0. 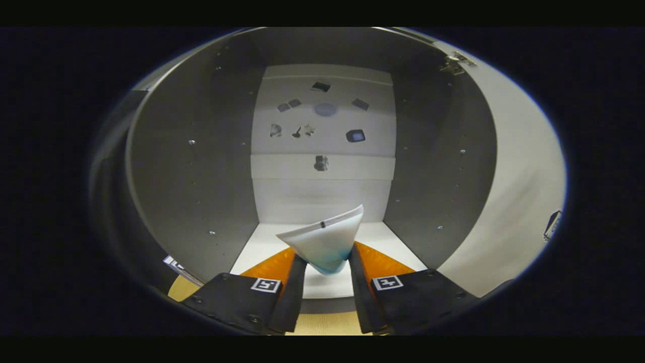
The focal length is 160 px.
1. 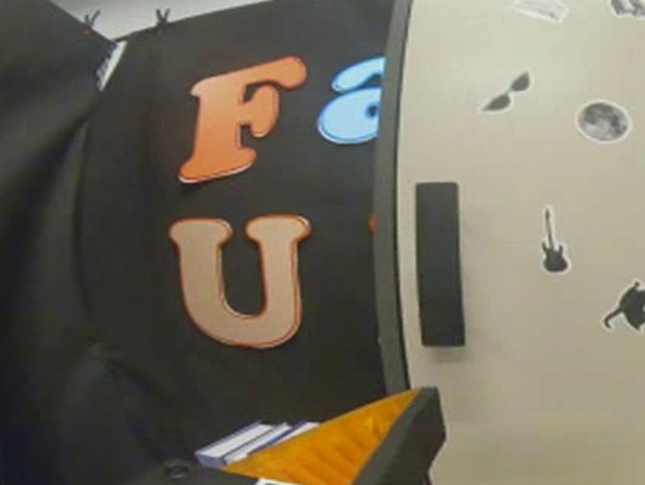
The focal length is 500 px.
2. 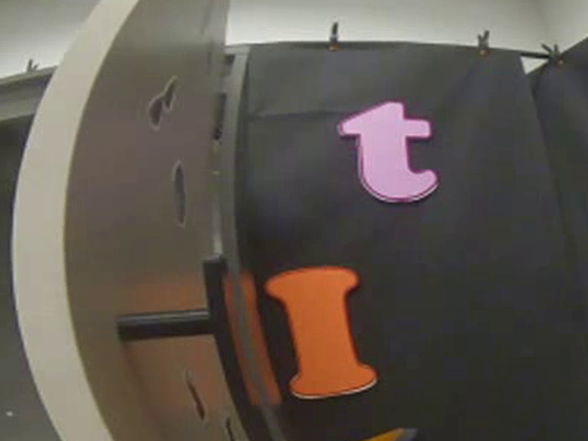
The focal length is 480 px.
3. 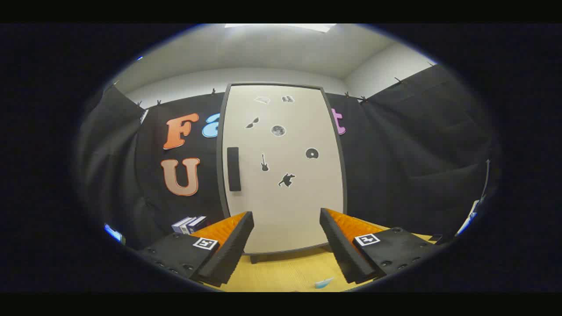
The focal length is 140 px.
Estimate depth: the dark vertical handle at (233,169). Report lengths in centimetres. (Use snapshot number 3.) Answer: 37.5
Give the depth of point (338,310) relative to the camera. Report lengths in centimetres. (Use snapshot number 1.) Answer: 89.4
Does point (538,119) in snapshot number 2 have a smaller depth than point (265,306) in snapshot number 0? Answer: Nope.
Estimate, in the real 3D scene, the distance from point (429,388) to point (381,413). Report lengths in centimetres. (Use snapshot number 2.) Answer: 12.3
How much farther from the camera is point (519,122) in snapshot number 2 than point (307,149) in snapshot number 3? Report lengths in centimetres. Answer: 68.3
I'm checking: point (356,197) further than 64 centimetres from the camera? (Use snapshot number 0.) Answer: Nope.
